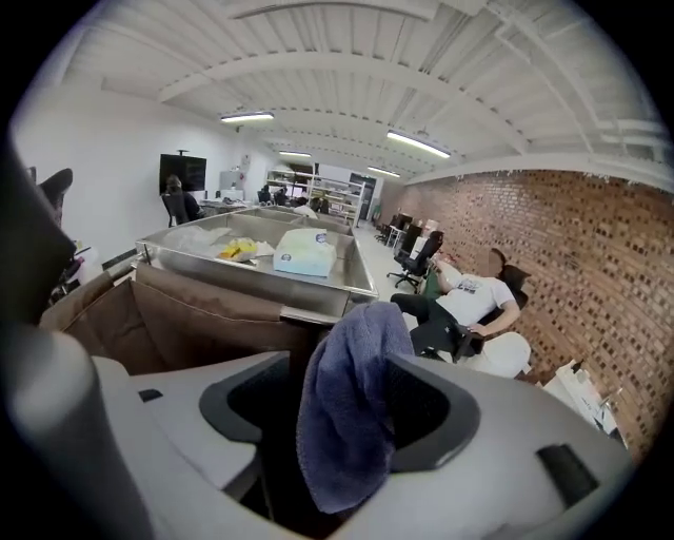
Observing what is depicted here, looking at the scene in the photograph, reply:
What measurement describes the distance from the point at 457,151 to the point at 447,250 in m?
2.505

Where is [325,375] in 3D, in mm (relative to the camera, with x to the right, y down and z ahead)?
(-7, 75, 100)

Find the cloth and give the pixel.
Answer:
[352,411]

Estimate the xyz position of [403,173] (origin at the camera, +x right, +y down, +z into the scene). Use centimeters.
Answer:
(251.3, -362.7, 504.3)

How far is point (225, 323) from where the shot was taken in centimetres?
17.6

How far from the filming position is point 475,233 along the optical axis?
2563mm

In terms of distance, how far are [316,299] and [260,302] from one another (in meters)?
0.078

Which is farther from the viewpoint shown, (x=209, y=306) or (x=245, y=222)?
(x=245, y=222)

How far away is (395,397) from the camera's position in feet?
0.274

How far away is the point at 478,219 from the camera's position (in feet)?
8.178

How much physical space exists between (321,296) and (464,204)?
433.0cm

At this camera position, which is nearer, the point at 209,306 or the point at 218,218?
the point at 209,306

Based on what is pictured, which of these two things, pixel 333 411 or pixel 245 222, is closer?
pixel 333 411

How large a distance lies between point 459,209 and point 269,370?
14.744ft

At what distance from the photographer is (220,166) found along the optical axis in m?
3.431

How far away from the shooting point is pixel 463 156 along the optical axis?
2725 mm

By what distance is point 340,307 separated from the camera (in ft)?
0.759

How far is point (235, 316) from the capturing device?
0.585 feet
